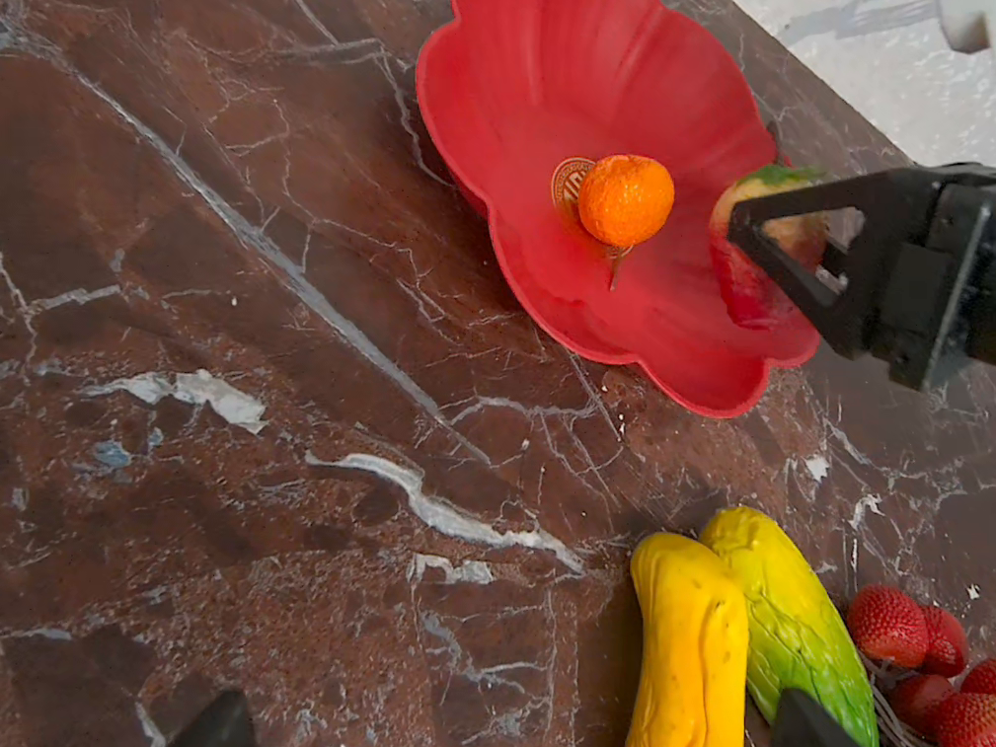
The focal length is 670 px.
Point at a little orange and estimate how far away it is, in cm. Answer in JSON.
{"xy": [624, 207], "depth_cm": 33.2}
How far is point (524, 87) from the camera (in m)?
0.369
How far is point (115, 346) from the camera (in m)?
0.225
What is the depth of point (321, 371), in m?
0.260
